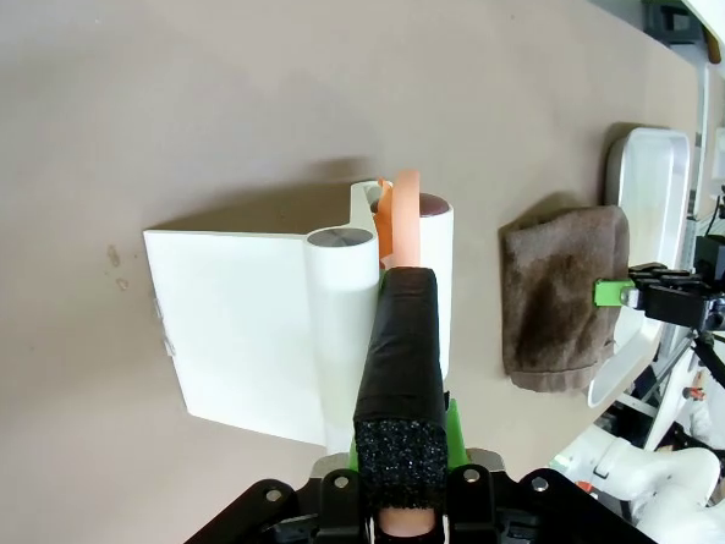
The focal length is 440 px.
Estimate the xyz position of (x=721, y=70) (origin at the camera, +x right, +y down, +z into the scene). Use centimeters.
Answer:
(247.3, -142.7, 210.4)

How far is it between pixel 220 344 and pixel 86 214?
85 millimetres

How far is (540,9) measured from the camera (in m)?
0.30

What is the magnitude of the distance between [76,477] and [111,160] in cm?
16.9

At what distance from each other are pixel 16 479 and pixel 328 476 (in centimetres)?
20.5

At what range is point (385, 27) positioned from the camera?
22.7 centimetres

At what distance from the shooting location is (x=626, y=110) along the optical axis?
1.385ft

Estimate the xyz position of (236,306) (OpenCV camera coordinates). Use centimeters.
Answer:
(-5.3, 1.4, 18.1)

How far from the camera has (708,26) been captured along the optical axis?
0.62 metres

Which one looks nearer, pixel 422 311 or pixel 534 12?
pixel 422 311

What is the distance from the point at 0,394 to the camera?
158mm

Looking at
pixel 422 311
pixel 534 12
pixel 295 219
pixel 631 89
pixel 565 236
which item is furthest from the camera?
pixel 631 89

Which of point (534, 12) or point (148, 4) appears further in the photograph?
point (534, 12)

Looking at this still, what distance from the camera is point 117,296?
0.19 metres

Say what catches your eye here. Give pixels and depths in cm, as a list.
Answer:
- towel [559, 292]: 36.1 cm
- white stand [247, 340]: 18.5 cm

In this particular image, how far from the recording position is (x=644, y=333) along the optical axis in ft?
2.12

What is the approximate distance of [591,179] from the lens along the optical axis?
40.4cm

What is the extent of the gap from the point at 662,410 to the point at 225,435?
2031 millimetres
